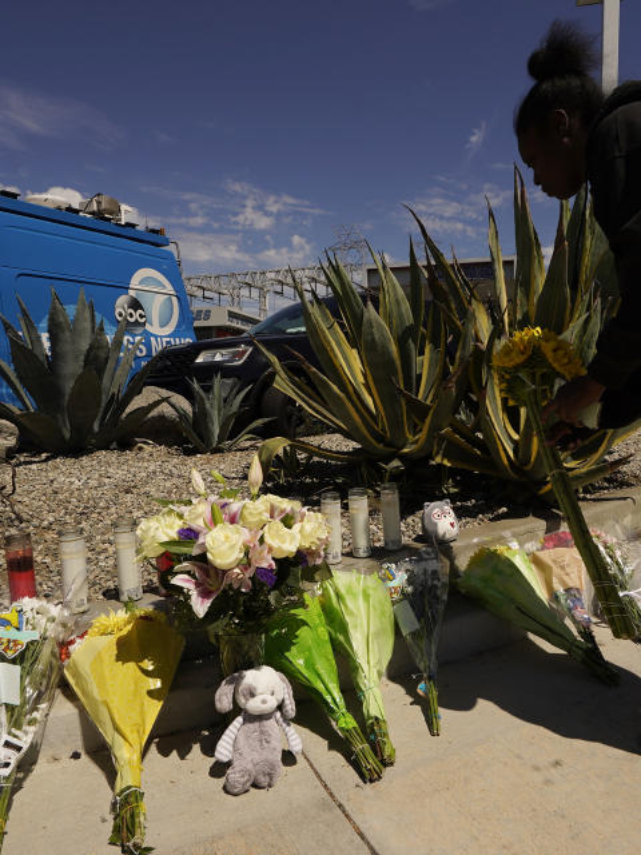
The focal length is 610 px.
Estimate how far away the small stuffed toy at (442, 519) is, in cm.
237.1
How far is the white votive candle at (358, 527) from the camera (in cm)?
235.2
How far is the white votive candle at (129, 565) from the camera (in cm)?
204.7
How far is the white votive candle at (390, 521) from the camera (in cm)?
242.4
